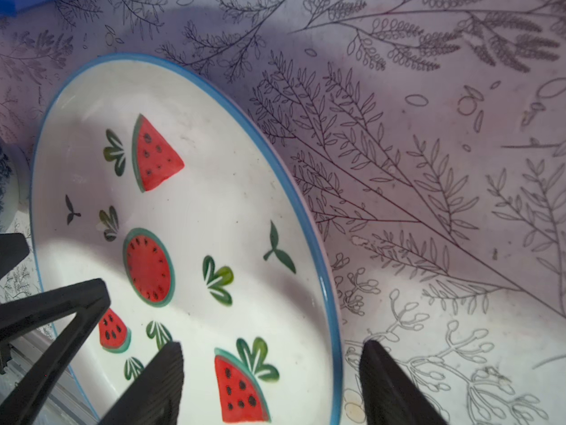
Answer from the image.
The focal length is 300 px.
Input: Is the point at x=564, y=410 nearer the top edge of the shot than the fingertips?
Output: no
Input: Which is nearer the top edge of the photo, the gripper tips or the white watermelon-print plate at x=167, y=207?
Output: the white watermelon-print plate at x=167, y=207
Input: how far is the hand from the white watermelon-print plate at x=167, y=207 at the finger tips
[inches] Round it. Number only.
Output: 4
